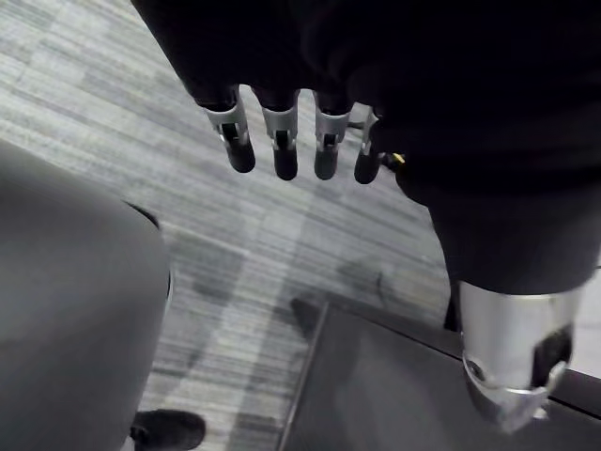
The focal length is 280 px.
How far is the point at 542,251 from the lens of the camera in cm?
6.0

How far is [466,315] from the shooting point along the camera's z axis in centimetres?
9.0

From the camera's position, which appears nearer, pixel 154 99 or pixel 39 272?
pixel 39 272

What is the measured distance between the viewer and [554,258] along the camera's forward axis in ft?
0.200

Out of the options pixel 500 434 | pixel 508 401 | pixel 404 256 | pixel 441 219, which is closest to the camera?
pixel 441 219

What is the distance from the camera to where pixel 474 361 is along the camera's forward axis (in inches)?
3.96

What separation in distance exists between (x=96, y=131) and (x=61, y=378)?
0.500 m

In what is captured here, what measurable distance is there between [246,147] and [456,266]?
0.114 metres

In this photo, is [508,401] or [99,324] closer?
[508,401]

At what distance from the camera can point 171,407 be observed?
1.683ft

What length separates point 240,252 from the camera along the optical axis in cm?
56.8

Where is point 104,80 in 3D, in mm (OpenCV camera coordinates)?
(-359, -270, 493)

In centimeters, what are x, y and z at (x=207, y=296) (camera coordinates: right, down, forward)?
(-19.6, 12.1, 54.2)

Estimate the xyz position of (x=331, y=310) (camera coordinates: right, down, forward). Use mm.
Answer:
(30, 103, 377)

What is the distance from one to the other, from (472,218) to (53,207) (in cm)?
17.9

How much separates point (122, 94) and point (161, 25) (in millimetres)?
562

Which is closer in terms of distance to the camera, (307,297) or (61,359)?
(61,359)

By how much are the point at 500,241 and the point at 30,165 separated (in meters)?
0.203

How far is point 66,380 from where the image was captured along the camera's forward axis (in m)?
0.133

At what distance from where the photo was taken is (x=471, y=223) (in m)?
0.063

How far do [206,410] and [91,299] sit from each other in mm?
499

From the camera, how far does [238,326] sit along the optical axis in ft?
1.842

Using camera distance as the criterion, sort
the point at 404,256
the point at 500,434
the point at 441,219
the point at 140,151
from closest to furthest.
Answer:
the point at 441,219, the point at 500,434, the point at 140,151, the point at 404,256
